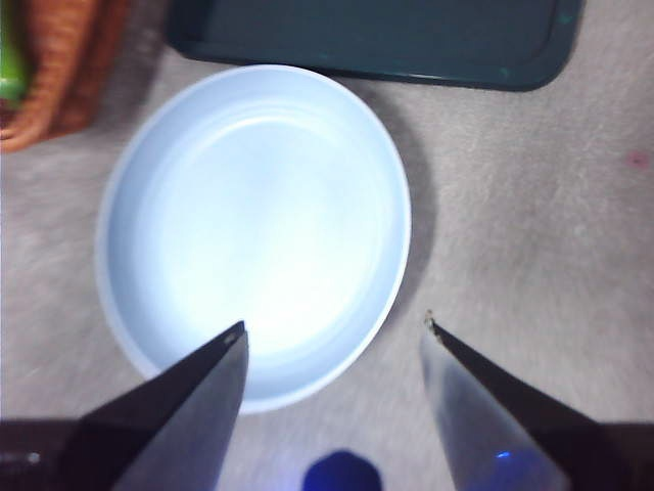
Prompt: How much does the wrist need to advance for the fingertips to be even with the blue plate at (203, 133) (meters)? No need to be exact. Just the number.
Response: 0.22

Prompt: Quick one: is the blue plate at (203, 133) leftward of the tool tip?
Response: yes

